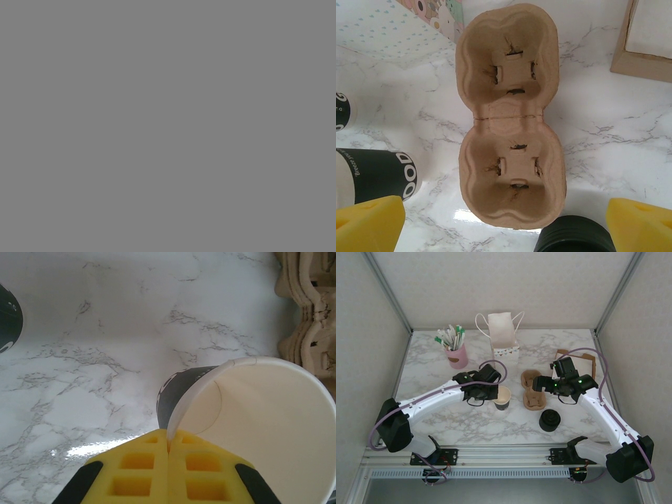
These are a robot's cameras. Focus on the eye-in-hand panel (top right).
Please estimate how far the carrier at <512, 118> lies from the spot at pixel <635, 135>.
0.132 meters
Checking: how far is the spot at pixel <415, 222> from the spot at pixel <532, 105>?
0.253 meters
How far from the camera would you say the spot at pixel <350, 55> is?
0.358 meters
What's the z-distance of the carrier at <512, 118> from the camera?
0.198 meters
Do you think the spot at pixel <415, 222> or the spot at pixel <532, 105> is closer to the camera?
The spot at pixel <532, 105>
